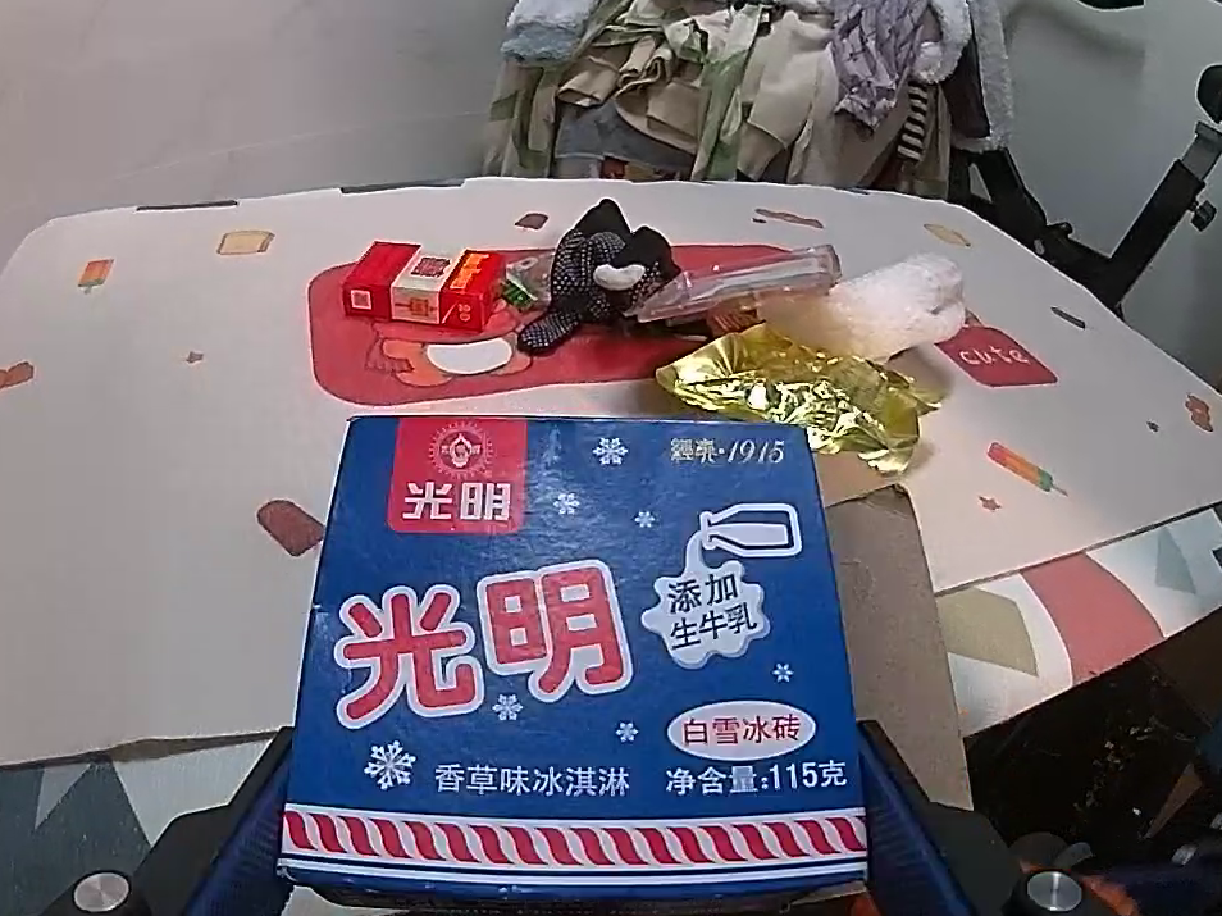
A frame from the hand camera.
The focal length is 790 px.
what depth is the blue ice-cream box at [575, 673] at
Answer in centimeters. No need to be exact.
11 cm

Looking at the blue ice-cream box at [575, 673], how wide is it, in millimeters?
80 mm

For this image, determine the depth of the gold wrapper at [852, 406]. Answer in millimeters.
335 mm

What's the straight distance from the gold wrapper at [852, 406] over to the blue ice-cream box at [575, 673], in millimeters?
267 mm

